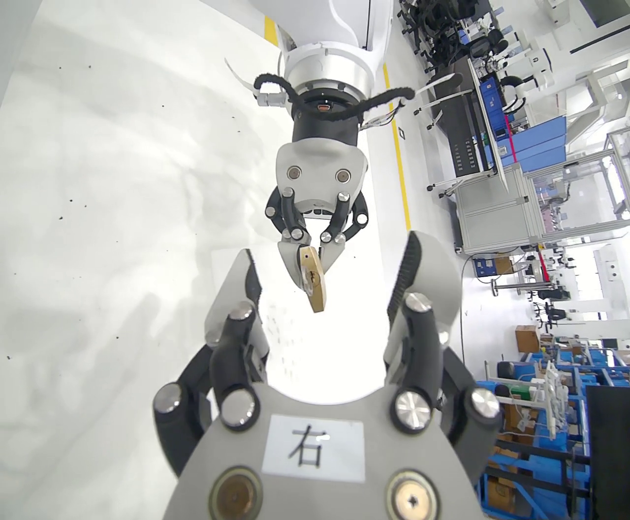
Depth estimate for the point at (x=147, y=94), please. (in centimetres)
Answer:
28.6 centimeters.
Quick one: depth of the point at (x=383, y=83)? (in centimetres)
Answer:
249.3 centimeters.
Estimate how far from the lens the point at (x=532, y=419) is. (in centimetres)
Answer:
209.3 centimeters.
